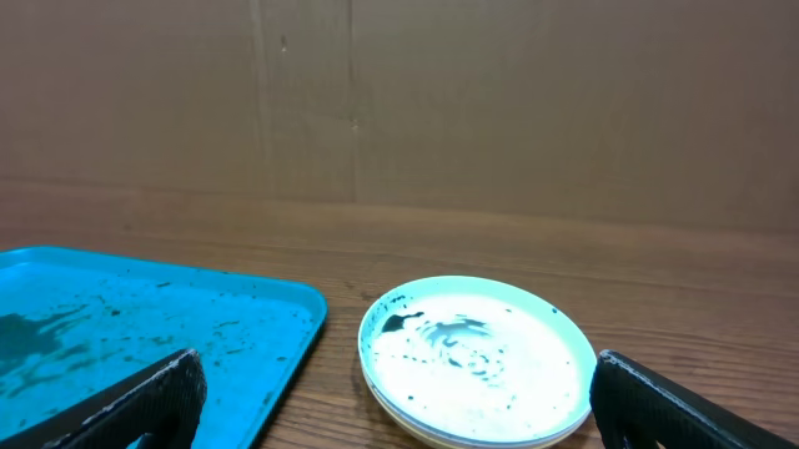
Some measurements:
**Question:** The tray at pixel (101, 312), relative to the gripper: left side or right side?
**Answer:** Left.

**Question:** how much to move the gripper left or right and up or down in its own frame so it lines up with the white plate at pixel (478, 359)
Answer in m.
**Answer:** 0.066 metres to the right, 0.165 metres down.

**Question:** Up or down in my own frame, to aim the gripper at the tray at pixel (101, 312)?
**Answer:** Down.

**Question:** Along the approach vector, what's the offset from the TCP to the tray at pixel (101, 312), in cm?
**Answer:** 24.2 centimetres.

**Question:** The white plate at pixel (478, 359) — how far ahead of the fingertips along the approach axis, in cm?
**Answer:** 18.0 centimetres.

